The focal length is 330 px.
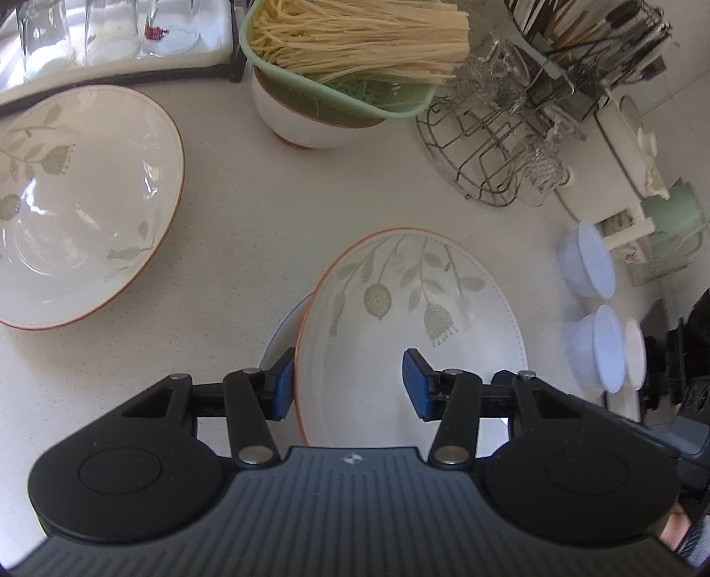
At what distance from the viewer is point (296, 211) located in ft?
0.804

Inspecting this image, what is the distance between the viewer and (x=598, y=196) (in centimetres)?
41.3

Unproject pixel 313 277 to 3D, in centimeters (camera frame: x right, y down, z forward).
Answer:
(-2.9, -0.1, 23.5)

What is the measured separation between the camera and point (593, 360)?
1.022 ft

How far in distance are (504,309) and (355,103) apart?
17.3 cm

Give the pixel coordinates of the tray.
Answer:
(80, 73)

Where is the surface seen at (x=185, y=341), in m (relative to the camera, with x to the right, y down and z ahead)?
(-0.104, 0.038, 0.183)

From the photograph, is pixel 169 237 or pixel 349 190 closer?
pixel 169 237

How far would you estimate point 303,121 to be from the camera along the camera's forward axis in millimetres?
198

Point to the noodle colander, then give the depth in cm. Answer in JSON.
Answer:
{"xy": [337, 102], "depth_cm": 18.4}

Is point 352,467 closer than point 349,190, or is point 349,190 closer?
point 352,467

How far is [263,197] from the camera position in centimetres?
23.7

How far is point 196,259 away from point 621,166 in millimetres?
544

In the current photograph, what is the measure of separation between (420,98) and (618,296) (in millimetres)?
570

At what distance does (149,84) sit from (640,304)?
95.0 centimetres

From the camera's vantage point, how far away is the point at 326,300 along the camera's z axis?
0.171 meters

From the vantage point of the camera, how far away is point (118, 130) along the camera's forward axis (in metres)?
0.180

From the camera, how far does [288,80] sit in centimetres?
17.1

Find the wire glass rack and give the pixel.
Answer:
(493, 147)

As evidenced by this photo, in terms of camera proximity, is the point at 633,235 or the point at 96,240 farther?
the point at 633,235
